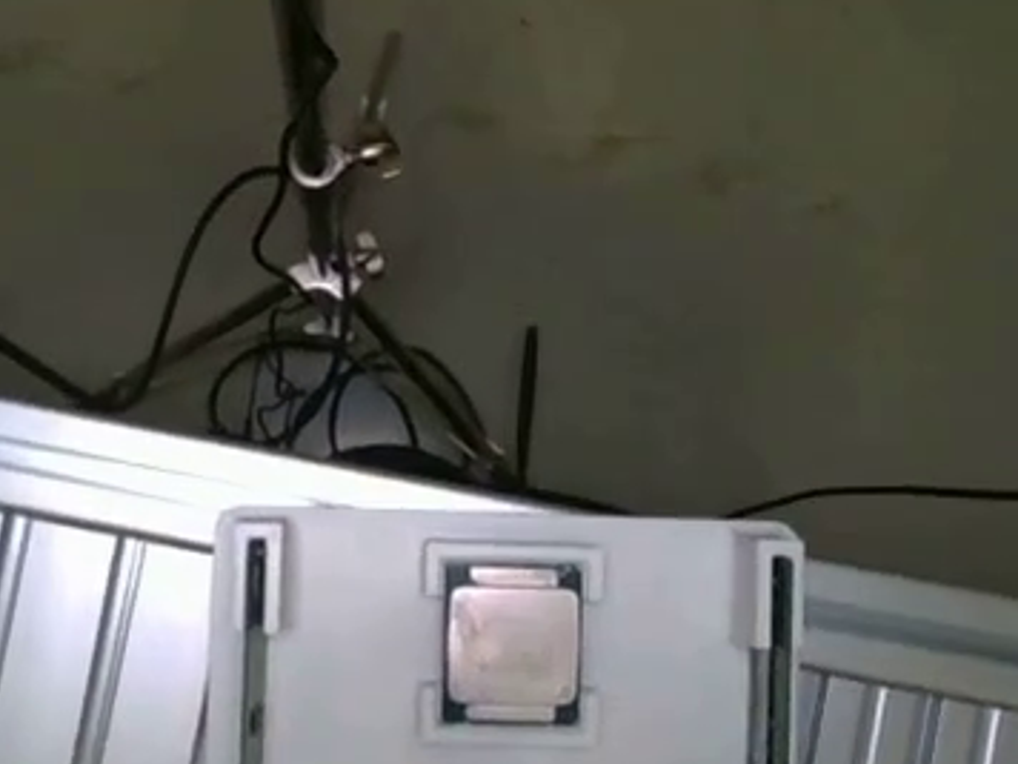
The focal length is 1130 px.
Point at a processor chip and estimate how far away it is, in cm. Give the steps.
Pixel: (510, 616)
Edges: (511, 567), (511, 722)
Apparent span = 722 - 567 = 155 px
Real span ≈ 5.0 cm
Distance = focal length * real span / apparent span = 1130 * 5.0 / 155 = 36.5 cm
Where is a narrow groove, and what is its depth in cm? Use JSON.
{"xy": [130, 553], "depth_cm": 38.4}
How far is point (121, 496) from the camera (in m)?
0.384
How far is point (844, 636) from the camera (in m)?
0.385
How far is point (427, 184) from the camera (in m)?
1.259
